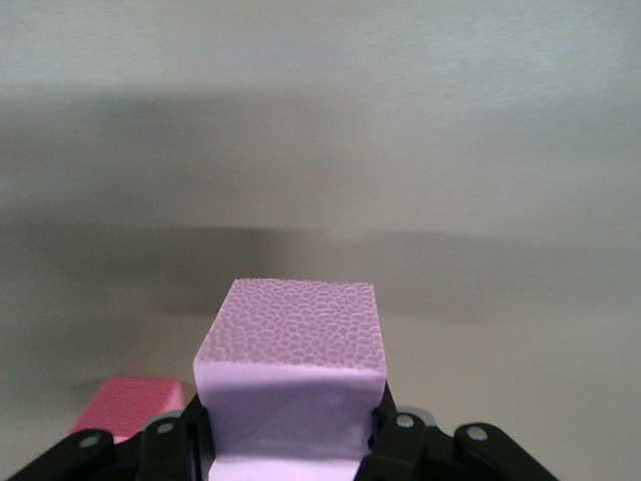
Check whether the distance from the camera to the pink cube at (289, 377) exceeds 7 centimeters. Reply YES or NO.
YES
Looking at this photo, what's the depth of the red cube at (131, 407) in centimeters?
30.1 centimeters
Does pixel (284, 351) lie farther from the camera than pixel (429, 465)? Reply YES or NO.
YES
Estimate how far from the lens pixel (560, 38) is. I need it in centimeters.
22.2 centimeters
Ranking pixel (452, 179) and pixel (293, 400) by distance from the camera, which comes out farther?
Pixel (452, 179)
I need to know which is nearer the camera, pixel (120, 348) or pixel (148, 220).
Pixel (148, 220)
